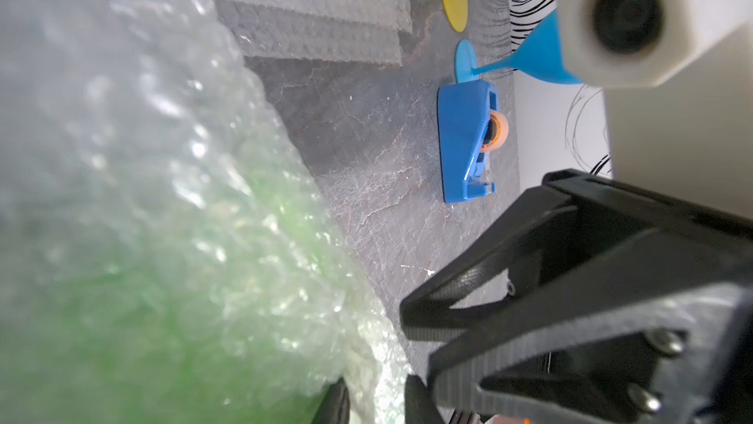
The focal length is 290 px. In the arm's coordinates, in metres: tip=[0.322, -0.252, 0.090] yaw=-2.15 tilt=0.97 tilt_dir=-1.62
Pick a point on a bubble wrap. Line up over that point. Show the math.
Bubble wrap: at (273, 33)
Going straight down, the gripper lands at: (249, 322)
Error right in the image ≈ 0.013 m
Error up in the image ≈ 0.140 m
Image right, in the arm's axes = (cos(yaw), sin(yaw)) = (cos(-2.15), sin(-2.15)) = (-0.547, -0.837)
Image up, in the arm's axes = (-sin(yaw), cos(yaw)) = (0.837, -0.547)
Move = error right · image right + error up · image up = 0.013 · (-0.547, -0.837) + 0.140 · (0.837, -0.547) = (0.110, -0.087) m
New position = tip + move = (0.322, -0.252) + (0.110, -0.087) = (0.432, -0.339) m
Distance to move = √(0.110² + (-0.087)²) = 0.140 m
Lined up before moving (within 0.02 m)? 0.140 ≥ 0.02, so no
